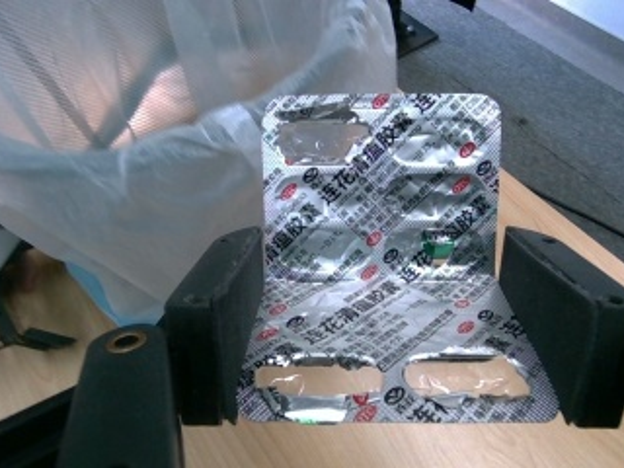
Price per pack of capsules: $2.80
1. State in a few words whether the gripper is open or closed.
Partly open, around a pack
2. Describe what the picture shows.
A black gripper holds a bent silver capsule blister pack with some empty pockets, next to a mesh bin lined with a translucent bag on a wood-look surface.
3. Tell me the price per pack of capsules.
The price is $2.80 per pack.
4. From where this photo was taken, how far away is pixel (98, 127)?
352 millimetres
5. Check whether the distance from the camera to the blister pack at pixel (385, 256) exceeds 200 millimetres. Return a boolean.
False
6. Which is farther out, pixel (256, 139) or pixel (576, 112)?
Pixel (576, 112)
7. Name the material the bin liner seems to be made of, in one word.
Plastic
